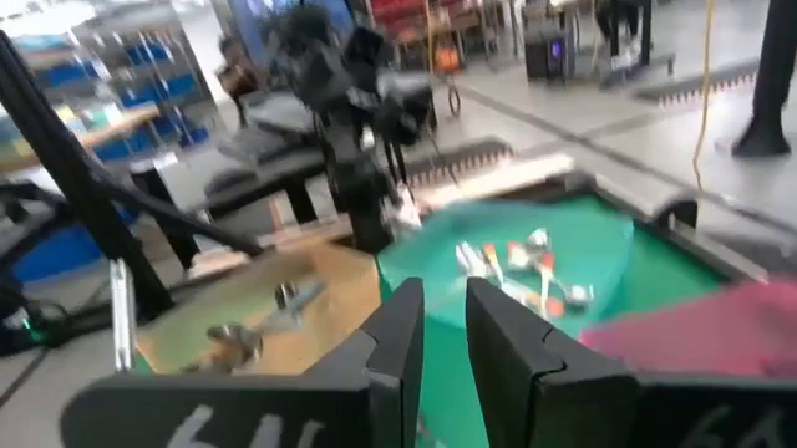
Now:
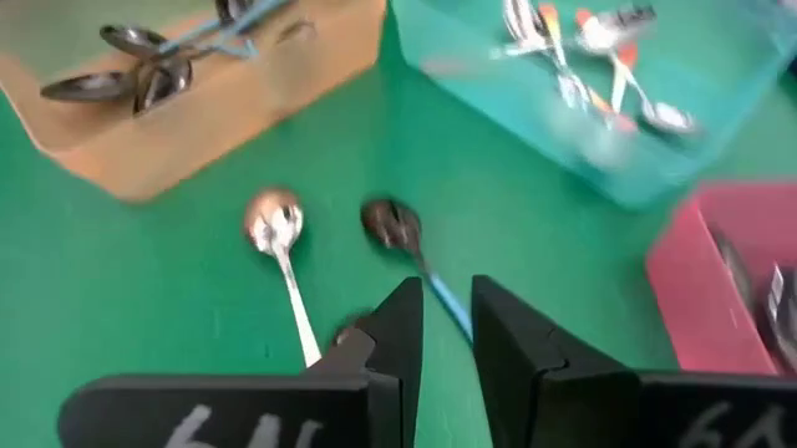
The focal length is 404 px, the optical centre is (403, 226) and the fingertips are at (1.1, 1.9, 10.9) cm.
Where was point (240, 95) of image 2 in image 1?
[294, 350]
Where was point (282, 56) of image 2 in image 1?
[319, 321]
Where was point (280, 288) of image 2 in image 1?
out of view
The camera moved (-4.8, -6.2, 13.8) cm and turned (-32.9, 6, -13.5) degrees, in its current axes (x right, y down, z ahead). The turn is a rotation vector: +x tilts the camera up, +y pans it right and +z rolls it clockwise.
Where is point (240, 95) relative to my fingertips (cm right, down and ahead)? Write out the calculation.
In image 1: (294, 350)
Lens distortion: small, but there's too little parallax to triangulate reliably
Depth ≈ 27.8 cm
Right of the camera = (x - centre x) * depth / focal length = (240 - 403) * 27.8 / 404 = -11.2 cm
Down from the camera = (y - centre y) * depth / focal length = (95 - 226) * 27.8 / 404 = -9.0 cm
From the fingertips = (right, down, depth) - fingertips = (-11.2, -9.0, 27.8) - (1.1, 1.9, 10.9) = (-12.3, -10.9, 16.9) cm
If I closed now, would that point be between the fingertips? no
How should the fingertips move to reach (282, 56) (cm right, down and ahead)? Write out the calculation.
In image 1: (319, 321)
Lens distortion: small
Without the rotation = (319, 321) rotated by (32.9, -6, 13.5) degrees = (275, 52)
Shift in x = 275 - 282 = -7 px, too small to triangulate
Depth ≈ 27.8 cm
Right of the camera = (x - centre x) * depth / focal length = (282 - 403) * 27.8 / 404 = -8.3 cm
Down from the camera = (y - centre y) * depth / focal length = (56 - 226) * 27.8 / 404 = -11.7 cm
From the fingertips = (right, down, depth) - fingertips = (-8.3, -11.7, 27.8) - (1.1, 1.9, 10.9) = (-9.4, -13.6, 16.9) cm
If I closed now, would that point be between the fingertips? no
